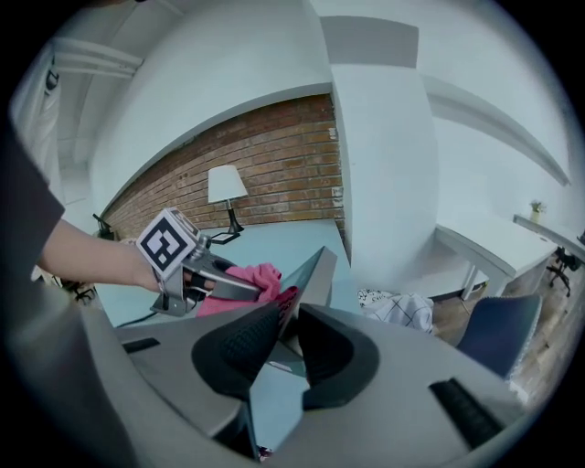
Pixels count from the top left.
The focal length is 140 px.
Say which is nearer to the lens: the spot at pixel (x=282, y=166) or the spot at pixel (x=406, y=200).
The spot at pixel (x=406, y=200)
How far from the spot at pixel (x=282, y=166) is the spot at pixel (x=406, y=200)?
60.6 cm
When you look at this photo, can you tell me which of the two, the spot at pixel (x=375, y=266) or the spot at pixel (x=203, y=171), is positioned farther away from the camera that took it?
The spot at pixel (x=203, y=171)
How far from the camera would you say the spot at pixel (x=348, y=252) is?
64.6 cm
